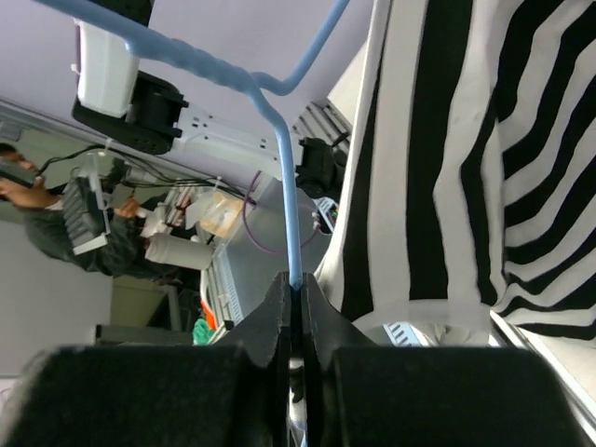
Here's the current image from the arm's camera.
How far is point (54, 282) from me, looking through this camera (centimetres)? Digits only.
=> 226.8
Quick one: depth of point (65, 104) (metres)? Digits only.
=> 0.724
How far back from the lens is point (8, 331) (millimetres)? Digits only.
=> 1869
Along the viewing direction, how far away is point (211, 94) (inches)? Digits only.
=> 31.8
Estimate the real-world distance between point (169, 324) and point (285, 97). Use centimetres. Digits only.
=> 240.4
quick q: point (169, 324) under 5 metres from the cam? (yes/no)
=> yes
